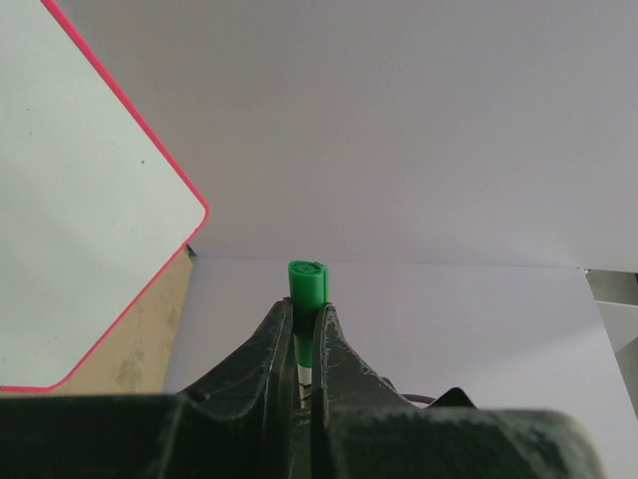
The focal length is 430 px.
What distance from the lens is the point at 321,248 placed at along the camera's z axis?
0.966 m

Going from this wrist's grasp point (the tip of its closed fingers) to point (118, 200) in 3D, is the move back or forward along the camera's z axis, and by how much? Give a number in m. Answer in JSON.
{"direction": "forward", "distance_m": 0.262}

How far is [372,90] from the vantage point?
586 millimetres

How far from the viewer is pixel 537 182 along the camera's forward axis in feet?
2.339

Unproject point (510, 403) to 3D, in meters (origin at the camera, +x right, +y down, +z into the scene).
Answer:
(0.377, 0.322, 0.824)

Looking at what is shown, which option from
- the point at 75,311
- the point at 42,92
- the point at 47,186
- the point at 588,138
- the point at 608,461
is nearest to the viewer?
the point at 42,92

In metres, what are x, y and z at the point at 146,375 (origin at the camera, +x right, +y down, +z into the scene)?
(-0.319, 0.251, 0.792)

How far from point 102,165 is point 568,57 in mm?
534

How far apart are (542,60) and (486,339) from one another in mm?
581

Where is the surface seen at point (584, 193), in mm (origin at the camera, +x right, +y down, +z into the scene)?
(461, -80, 726)

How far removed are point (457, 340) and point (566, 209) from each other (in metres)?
0.341

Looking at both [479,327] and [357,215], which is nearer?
[357,215]

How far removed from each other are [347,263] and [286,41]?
0.577 m

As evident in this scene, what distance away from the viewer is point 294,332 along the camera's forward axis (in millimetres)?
130

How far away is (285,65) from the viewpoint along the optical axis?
56.7 centimetres

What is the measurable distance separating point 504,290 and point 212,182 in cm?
67.5

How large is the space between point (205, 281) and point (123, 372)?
0.331 m

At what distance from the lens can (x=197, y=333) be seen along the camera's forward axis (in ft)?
3.084

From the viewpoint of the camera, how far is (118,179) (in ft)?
1.294

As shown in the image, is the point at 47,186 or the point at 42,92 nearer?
the point at 42,92

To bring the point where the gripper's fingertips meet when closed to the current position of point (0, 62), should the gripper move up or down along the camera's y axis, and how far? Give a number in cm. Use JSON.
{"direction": "up", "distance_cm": 13.3}

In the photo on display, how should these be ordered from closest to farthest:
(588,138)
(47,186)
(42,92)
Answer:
(42,92), (47,186), (588,138)

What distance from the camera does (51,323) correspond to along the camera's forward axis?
16.97 inches

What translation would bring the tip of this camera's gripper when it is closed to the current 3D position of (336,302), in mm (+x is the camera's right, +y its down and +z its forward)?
(44, 117, 818)

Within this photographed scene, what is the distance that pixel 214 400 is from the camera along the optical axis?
0.070m

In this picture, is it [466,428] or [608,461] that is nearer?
[466,428]

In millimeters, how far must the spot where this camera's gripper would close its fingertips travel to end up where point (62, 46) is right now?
264
